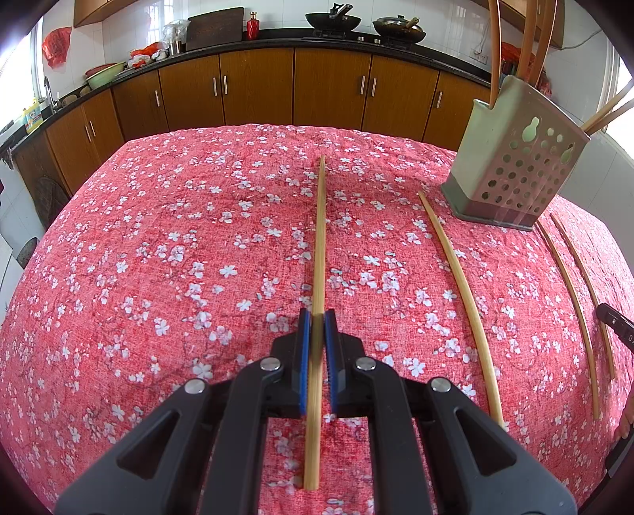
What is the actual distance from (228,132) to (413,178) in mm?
238

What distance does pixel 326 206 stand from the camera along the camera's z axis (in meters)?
0.19

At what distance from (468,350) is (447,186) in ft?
0.55

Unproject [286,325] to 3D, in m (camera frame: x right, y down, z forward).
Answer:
(-0.016, 0.035, 0.126)

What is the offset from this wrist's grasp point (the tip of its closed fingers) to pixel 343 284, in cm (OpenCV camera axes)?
(1.6, -1.9, 1.5)

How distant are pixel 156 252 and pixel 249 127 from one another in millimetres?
224

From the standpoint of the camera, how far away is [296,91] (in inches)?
39.97

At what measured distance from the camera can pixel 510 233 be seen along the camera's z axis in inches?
7.68

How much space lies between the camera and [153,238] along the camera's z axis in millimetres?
157

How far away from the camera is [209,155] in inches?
9.32

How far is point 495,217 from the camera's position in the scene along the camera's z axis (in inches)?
7.63

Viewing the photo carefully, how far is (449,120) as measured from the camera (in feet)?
3.57

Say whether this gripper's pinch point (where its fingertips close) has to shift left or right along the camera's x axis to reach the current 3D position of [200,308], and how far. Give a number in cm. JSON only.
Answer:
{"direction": "left", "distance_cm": 6.6}

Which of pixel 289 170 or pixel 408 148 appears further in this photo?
pixel 408 148

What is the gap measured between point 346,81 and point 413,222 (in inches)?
45.83

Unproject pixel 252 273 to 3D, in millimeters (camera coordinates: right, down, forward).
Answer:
(-39, 9, 145)

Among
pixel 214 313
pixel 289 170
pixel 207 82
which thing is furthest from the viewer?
pixel 207 82

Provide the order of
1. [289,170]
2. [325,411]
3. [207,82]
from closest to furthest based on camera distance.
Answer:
[325,411] < [289,170] < [207,82]

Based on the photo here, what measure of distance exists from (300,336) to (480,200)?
19.8 cm

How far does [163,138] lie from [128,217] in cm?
18.7

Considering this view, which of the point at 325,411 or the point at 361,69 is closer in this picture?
the point at 325,411

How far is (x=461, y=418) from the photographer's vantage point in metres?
0.05

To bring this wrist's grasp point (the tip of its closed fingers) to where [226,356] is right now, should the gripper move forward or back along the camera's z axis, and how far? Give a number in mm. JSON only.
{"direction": "back", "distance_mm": 19}

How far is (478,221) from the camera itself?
0.643 feet

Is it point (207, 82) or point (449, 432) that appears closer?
point (449, 432)

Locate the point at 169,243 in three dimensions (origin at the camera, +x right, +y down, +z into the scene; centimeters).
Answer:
(-10.8, -1.1, 15.6)

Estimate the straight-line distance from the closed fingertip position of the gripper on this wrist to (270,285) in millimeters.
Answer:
35
